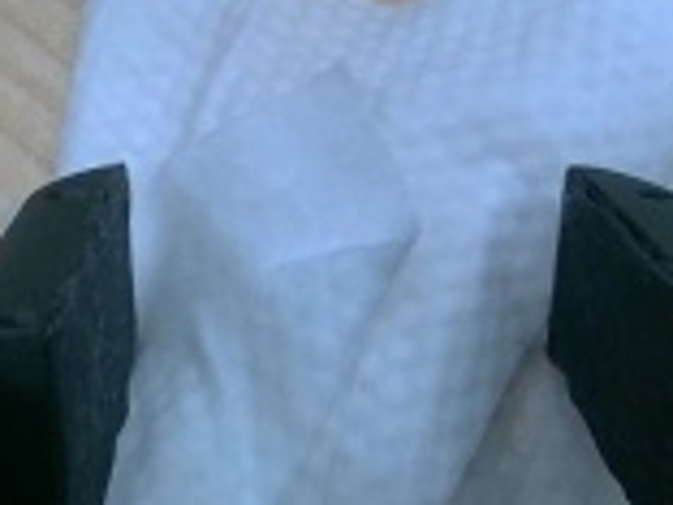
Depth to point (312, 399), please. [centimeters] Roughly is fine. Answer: 10 centimeters
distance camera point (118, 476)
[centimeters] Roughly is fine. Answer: 9 centimeters
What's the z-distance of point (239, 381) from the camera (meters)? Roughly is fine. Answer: 0.10 meters
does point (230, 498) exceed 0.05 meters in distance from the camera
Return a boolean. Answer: true
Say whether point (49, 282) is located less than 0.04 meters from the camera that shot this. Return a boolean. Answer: false
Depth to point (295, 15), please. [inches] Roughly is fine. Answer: 5 inches
